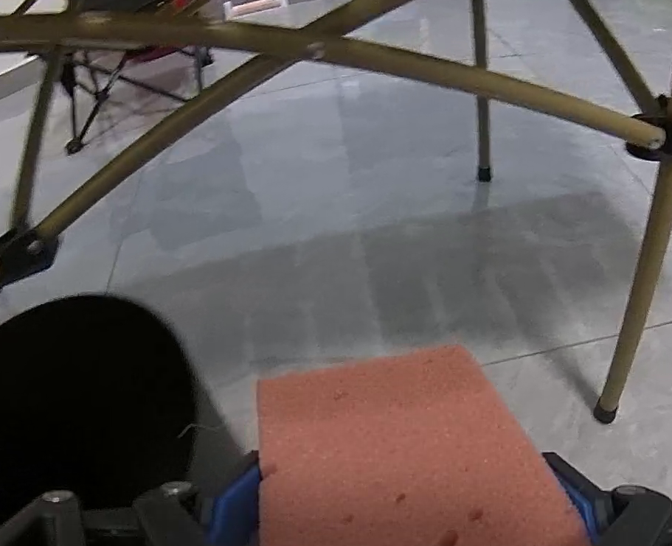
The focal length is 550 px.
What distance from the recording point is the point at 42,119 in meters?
0.352

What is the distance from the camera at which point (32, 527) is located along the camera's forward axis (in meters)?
0.076

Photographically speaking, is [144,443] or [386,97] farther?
[386,97]

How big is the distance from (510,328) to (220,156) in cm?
62.8

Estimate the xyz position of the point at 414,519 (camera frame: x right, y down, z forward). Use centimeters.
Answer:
(1.5, 4.9, 10.1)

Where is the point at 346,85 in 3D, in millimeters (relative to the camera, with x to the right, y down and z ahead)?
(14, -395, 1110)

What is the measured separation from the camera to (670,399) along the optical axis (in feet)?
1.557

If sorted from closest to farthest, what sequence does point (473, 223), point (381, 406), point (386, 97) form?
point (381, 406) < point (473, 223) < point (386, 97)

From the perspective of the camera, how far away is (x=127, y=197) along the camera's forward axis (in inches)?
36.87

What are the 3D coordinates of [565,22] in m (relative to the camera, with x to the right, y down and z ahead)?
(0.602, -0.711, 1.305)

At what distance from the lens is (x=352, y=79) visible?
3.727ft

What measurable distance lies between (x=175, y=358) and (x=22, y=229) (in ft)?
0.427

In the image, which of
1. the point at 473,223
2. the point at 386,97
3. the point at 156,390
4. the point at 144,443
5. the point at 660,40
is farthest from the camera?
the point at 660,40

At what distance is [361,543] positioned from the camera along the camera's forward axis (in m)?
0.097

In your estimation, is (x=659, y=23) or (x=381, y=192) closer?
(x=381, y=192)

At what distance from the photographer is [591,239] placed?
0.663m

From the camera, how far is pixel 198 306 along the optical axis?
2.275 ft

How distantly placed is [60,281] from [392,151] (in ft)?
1.891

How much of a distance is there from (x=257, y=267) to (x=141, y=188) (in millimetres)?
367

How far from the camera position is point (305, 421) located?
135 millimetres

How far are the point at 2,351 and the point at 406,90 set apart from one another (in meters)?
0.927

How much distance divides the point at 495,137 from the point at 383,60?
0.698 metres

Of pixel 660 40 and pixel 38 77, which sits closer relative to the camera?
pixel 660 40
